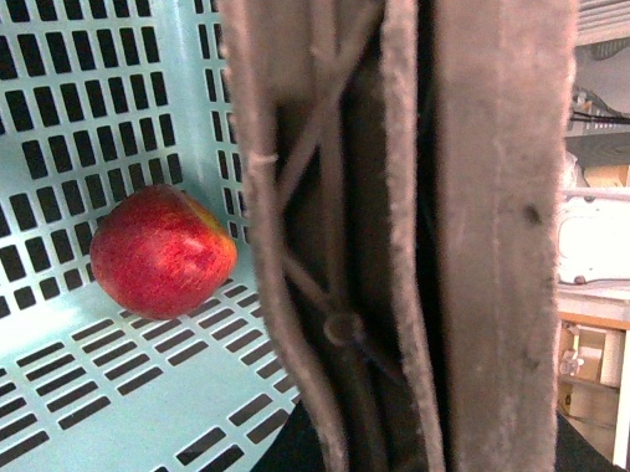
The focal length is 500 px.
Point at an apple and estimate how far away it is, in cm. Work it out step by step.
Pixel: (162, 252)
Edges: (114, 208), (205, 300)
Size in pixels = sqrt((205 - 114)^2 + (300 - 208)^2) = 129 px
Physical size: about 6.8 cm
Depth = focal length * physical size / size in pixels = 500 * 6.8 / 129 = 26.4 cm
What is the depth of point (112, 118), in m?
0.290
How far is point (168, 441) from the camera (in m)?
0.229
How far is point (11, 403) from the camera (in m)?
0.251
